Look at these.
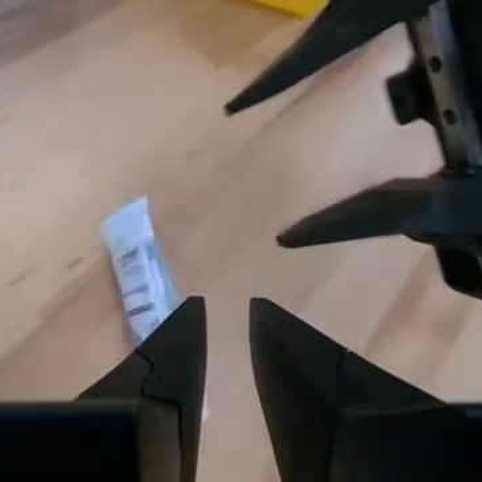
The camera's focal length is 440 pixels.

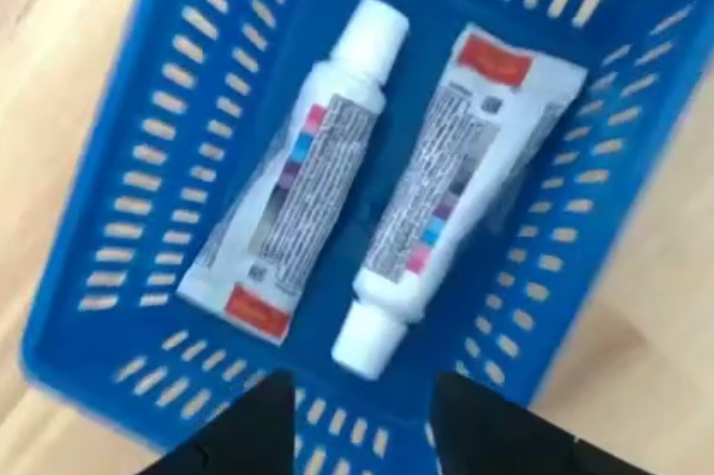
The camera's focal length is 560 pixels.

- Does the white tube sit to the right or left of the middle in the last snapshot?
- right
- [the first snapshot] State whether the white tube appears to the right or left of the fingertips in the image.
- left
